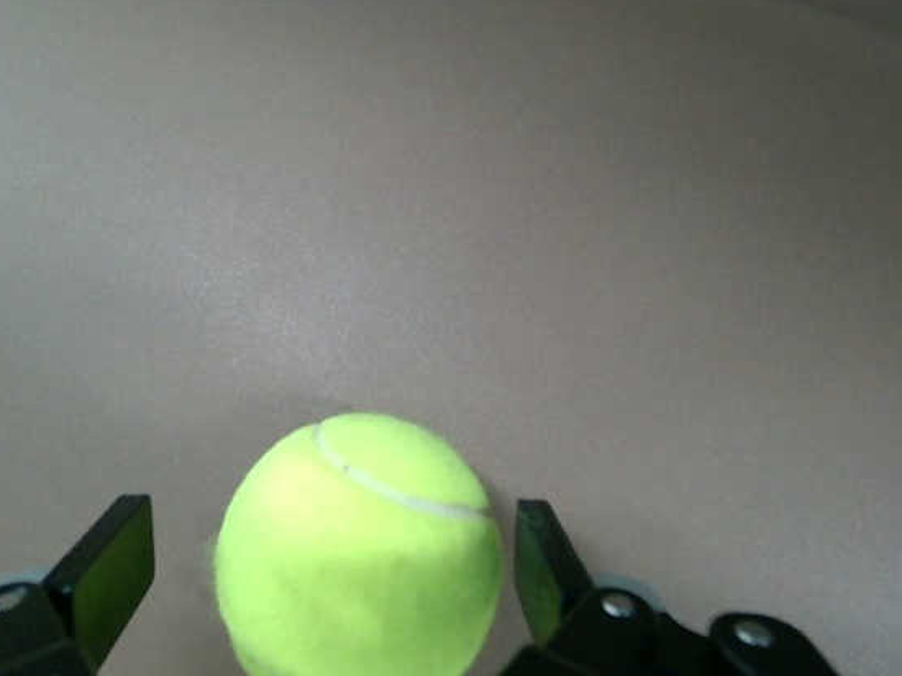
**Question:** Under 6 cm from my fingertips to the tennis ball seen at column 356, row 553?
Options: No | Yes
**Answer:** Yes

